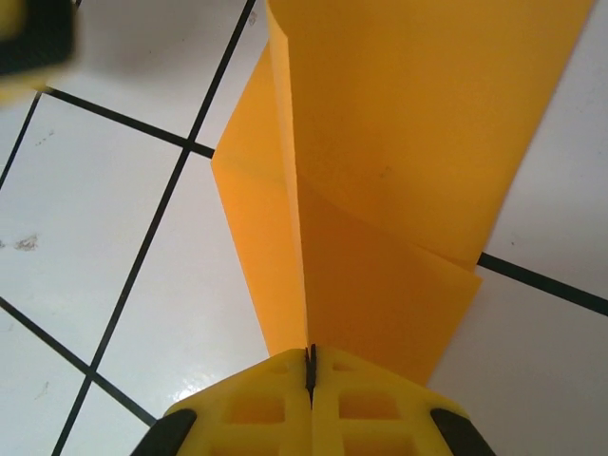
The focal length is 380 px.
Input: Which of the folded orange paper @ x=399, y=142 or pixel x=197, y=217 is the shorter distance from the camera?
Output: It's the folded orange paper @ x=399, y=142.
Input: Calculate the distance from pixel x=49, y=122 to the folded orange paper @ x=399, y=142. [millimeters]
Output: Around 167 millimeters, point to point.
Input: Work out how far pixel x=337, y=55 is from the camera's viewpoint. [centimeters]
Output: 12.9 centimeters, roughly.
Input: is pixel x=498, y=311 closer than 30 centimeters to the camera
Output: yes
